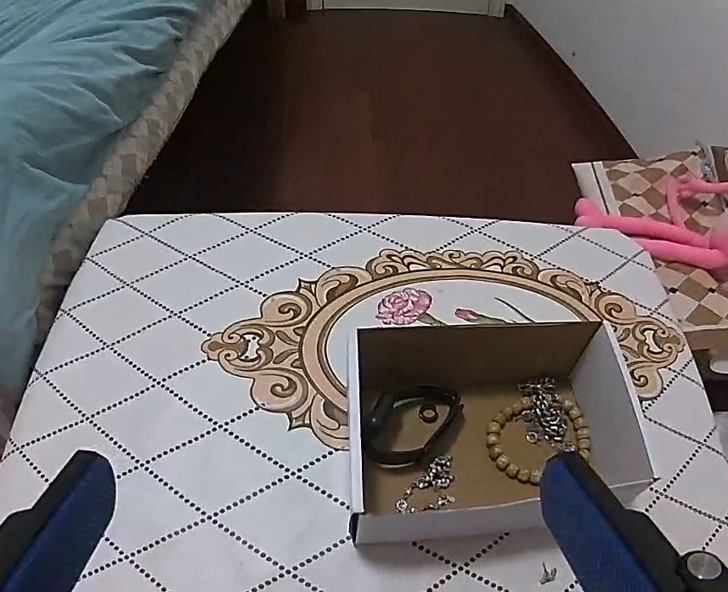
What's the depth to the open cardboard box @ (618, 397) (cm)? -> 30.4 centimeters.
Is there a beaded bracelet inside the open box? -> Yes, there is.
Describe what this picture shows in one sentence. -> An open box holding a black band, a beaded bracelet and some silvery chains sits on a patterned white tabletop beside a bed, with two blue gripper fingers in the foreground.
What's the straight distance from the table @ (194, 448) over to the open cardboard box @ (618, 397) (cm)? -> 28.5 centimeters.
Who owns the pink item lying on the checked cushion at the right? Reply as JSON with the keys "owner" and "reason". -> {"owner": null, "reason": "The photo can't show who owns it."}
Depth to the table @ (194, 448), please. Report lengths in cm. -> 33.2 centimeters.
